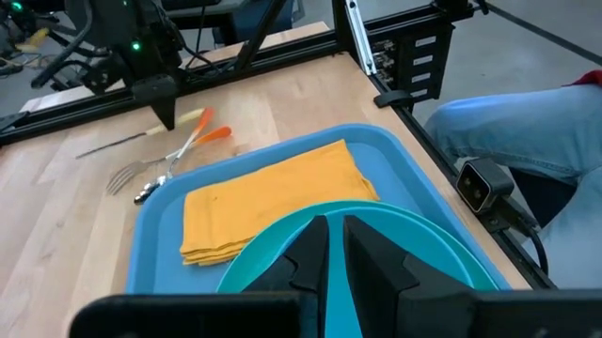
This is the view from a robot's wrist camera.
Q: how much to move the arm left or right and up or down so it lines up with the tray at (157,273)
Answer in centimetres. Number only. Positive means right and up.
A: -17.7, -17.2
Q: how far ahead along the gripper direction is the tray at (157,273)
Answer in centimetres. Number only.
A: 18.8
Q: State the lateral offset of the yellow-orange cloth napkin at (235,206) with respect to the gripper tips. Answer in centimetres. Number only. Count right as positive.
A: -9.7
Q: Distance from the jaw tips to the yellow-orange cloth napkin at (235,206) along the approach axis, in centimetres? Number only.
A: 25.2
